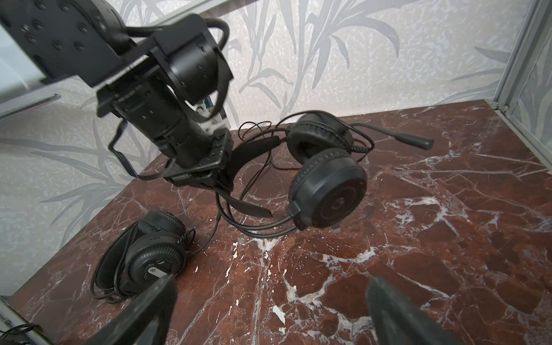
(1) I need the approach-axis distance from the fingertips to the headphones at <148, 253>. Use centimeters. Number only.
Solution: 18.6
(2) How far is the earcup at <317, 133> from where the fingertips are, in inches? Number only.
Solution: 8.3
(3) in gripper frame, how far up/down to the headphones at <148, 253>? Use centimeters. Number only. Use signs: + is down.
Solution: 18.2
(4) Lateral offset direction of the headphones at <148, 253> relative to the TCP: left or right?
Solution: left
